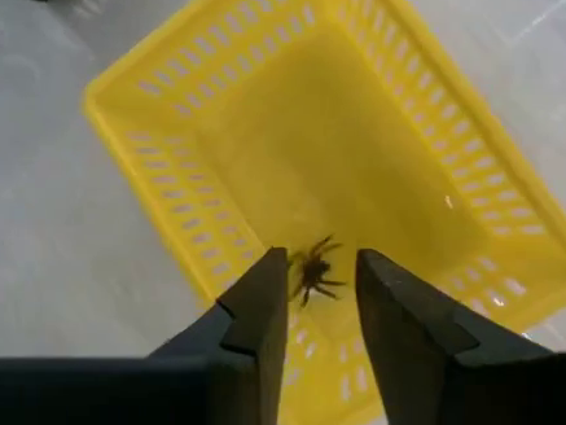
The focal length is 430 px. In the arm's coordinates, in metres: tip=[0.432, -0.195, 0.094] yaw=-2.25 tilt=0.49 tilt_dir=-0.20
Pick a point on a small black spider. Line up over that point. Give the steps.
Small black spider: at (314, 275)
Spot straight below the gripper: (362, 256)
Gap right in the picture ≈ -0.022 m
Gap up in the picture ≈ -0.008 m
Picture right, in the arm's axes = (cos(yaw), sin(yaw)) = (cos(-2.25), sin(-2.25)) = (-0.628, -0.778)
Picture up, in the arm's axes = (-sin(yaw), cos(yaw)) = (0.778, -0.628)
Move = gap right × picture right + gap up × picture up = -0.022 × (-0.628, -0.778) + (-0.008) × (0.778, -0.628) = (0.008, 0.022) m
Goal = tip + move = (0.432, -0.195) + (0.008, 0.022) = (0.440, -0.173) m
Length of the move = √(0.008² + 0.022²) = 0.023 m
Lined up to begin with (within 0.02 m)? 0.023 ≥ 0.02, so no
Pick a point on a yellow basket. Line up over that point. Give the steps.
Yellow basket: at (140, 88)
Spot straight below the gripper: (362, 256)
Gap right in the picture ≈ -0.080 m
Gap up in the picture ≈ 0.068 m
Picture right, in the arm's axes = (cos(yaw), sin(yaw)) = (cos(-2.25), sin(-2.25)) = (-0.628, -0.778)
Picture up, in the arm's axes = (-sin(yaw), cos(yaw)) = (0.778, -0.628)
Move = gap right × picture right + gap up × picture up = -0.080 × (-0.628, -0.778) + 0.068 × (0.778, -0.628) = (0.103, 0.020) m
Goal = tip + move = (0.432, -0.195) + (0.103, 0.020) = (0.535, -0.175) m
Length of the move = √(0.103² + 0.020²) = 0.105 m
Lined up to begin with (within 0.02 m)? 0.105 ≥ 0.02, so no
